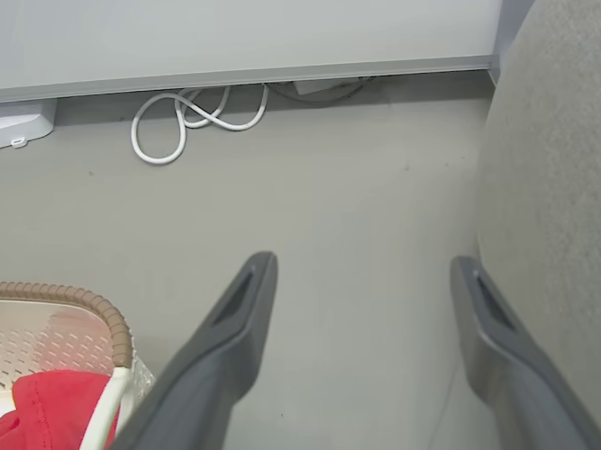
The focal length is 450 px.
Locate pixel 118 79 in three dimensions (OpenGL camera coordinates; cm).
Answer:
(-24.2, 19.5, -63.7)

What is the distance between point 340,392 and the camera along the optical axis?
0.396 meters

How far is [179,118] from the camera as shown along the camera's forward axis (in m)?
0.683

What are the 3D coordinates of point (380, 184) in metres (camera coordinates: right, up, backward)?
(0.101, 0.051, -0.551)

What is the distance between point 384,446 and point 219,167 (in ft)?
1.335

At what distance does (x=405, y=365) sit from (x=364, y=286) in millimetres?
97

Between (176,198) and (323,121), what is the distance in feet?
0.756

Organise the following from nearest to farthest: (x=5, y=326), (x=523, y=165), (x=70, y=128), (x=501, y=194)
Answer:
(x=523, y=165), (x=501, y=194), (x=5, y=326), (x=70, y=128)

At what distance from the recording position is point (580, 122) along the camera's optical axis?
16.9cm

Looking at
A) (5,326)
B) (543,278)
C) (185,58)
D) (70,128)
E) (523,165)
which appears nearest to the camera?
(543,278)

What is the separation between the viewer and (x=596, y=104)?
0.161 m

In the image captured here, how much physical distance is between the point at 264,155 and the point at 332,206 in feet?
0.451

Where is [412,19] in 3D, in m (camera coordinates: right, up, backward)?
(0.136, 0.253, -0.536)

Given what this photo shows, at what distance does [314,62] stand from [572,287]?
1.642 ft

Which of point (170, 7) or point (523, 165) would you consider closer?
point (523, 165)

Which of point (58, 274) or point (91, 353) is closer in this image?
point (91, 353)

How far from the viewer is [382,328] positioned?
0.428 metres

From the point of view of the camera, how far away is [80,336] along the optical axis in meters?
0.352

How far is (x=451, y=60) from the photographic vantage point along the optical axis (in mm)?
572

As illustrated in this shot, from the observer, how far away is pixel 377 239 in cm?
49.7

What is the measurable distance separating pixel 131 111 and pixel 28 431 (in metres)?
0.499

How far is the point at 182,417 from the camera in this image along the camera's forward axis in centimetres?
6.8

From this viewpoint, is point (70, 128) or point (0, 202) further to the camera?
point (70, 128)
